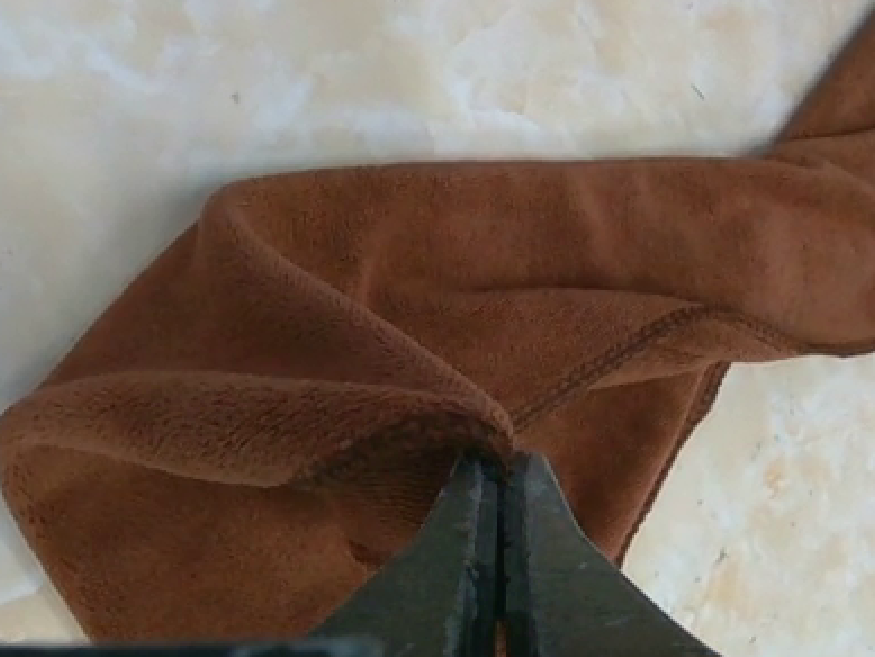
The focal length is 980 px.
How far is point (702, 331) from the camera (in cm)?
33.6
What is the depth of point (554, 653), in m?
0.08
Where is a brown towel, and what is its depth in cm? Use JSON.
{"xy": [504, 347], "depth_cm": 29.4}
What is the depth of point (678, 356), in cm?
33.0
